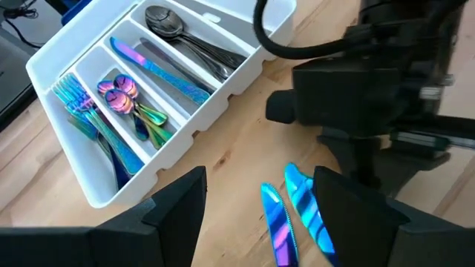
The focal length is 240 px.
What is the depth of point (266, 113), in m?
0.218
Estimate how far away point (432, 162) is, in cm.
14.0
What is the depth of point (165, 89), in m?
0.329
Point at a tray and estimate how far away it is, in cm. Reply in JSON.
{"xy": [78, 54], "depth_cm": 39.0}
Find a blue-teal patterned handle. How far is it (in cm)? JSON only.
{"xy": [132, 163], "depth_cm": 27.7}
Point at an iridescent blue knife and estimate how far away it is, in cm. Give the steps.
Pixel: (280, 230)
Opposite edges: (267, 227), (290, 222)
Apparent size = sqrt((290 - 267)**2 + (227 - 222)**2) = 24 px
Physical size ~ 2.0 cm
Depth = focal length * physical size / apparent size = 240 * 2.0 / 24 = 20.0 cm
